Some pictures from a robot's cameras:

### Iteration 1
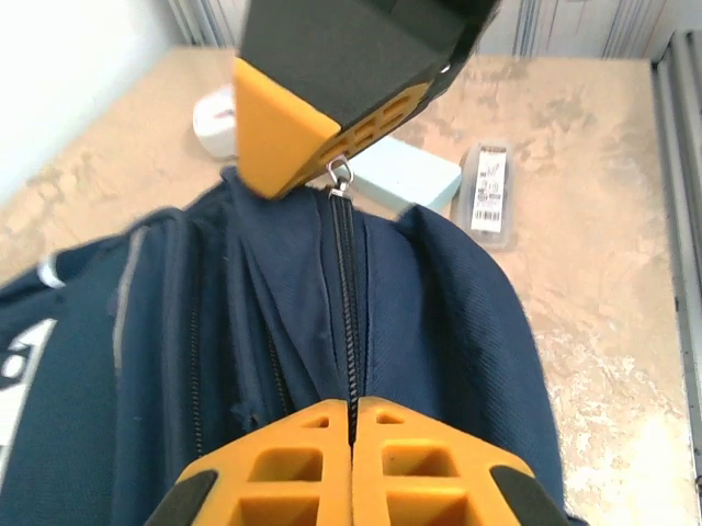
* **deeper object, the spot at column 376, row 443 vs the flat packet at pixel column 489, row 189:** The flat packet at pixel column 489, row 189.
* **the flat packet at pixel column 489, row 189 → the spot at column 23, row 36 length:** 59.6 centimeters.
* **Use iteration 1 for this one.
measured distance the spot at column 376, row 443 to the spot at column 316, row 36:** 9.7 centimeters.

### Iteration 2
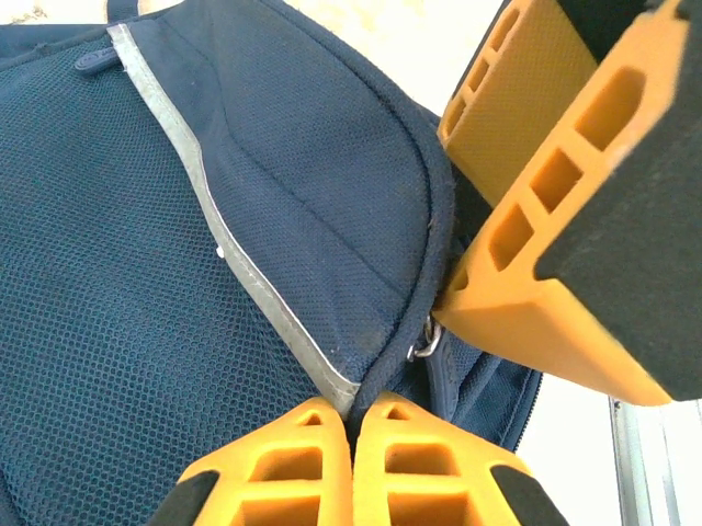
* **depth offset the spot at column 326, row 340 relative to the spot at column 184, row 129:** -6.8 centimeters.
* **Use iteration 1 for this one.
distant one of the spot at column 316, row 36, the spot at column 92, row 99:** The spot at column 92, row 99.
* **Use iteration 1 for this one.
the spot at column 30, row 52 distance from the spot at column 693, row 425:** 77.7 centimeters.

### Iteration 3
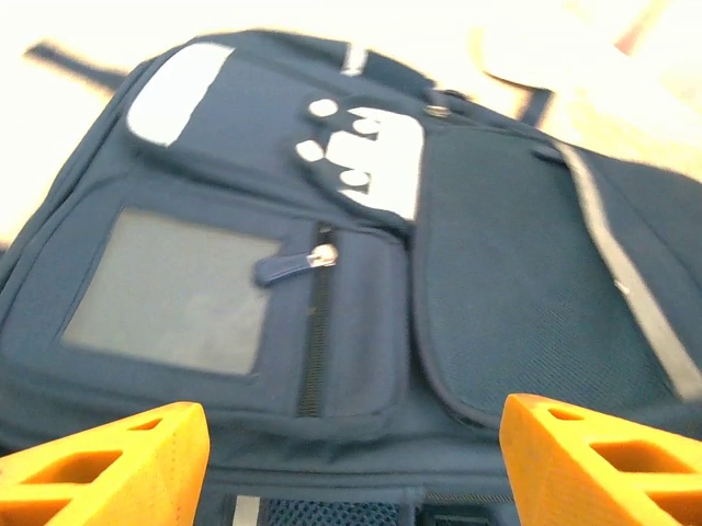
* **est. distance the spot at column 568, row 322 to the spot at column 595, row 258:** 4.9 centimeters.
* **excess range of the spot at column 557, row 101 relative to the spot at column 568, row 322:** 29.3 centimeters.
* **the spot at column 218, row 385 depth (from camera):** 16.8 centimeters.
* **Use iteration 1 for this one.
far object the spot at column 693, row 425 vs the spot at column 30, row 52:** The spot at column 30, row 52.
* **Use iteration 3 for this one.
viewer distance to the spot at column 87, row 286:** 18.5 centimeters.
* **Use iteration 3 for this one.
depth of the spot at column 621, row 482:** 5.9 centimeters.
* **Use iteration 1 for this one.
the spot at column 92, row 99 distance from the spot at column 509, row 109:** 58.4 centimeters.
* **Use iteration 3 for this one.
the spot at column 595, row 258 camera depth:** 22.7 centimeters.
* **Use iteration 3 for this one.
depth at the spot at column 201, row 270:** 20.4 centimeters.
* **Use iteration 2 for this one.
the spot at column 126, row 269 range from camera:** 15.5 centimeters.
